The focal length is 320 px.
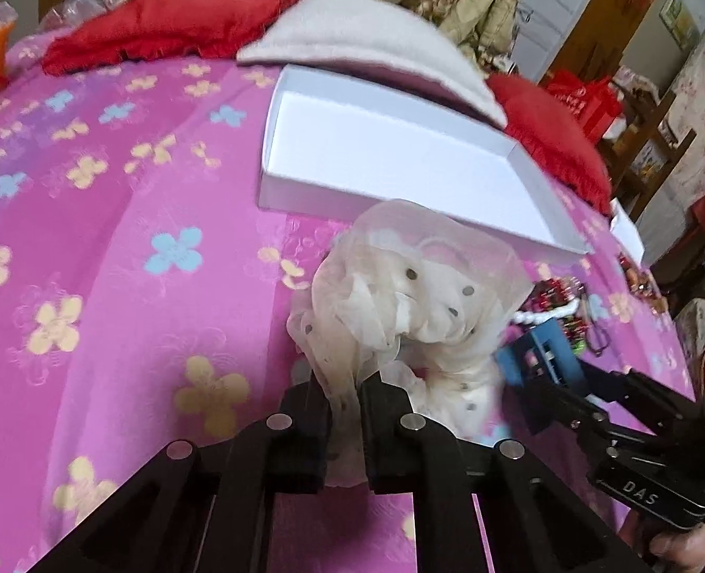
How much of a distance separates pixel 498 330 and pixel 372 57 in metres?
0.410

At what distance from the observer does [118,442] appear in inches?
4.28

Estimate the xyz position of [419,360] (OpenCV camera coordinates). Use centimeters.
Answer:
(2.5, 2.8, 11.8)

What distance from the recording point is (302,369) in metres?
0.163

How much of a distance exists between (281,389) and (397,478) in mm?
100

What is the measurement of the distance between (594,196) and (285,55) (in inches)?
23.13

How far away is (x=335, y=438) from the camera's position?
3.68 inches

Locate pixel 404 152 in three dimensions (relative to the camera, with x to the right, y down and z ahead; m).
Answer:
(0.055, -0.138, 0.312)

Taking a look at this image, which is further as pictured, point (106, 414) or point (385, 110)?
point (385, 110)

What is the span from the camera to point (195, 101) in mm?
261

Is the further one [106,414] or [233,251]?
[233,251]

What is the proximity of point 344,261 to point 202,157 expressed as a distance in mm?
188

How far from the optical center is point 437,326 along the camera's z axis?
0.106m

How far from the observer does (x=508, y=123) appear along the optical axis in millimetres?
482

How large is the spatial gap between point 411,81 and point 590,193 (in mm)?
394

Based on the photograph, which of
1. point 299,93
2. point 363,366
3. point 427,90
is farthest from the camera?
point 427,90

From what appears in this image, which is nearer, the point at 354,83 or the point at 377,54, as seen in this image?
the point at 354,83

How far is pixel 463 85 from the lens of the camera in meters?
0.410

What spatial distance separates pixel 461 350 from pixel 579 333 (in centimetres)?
21.1

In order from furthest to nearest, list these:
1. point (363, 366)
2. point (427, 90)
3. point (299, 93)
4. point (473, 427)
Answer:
point (427, 90) → point (299, 93) → point (473, 427) → point (363, 366)

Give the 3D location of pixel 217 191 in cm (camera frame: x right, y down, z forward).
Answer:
(-9.5, -6.7, 20.7)

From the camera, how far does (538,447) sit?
0.586ft

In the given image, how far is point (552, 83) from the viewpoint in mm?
1005
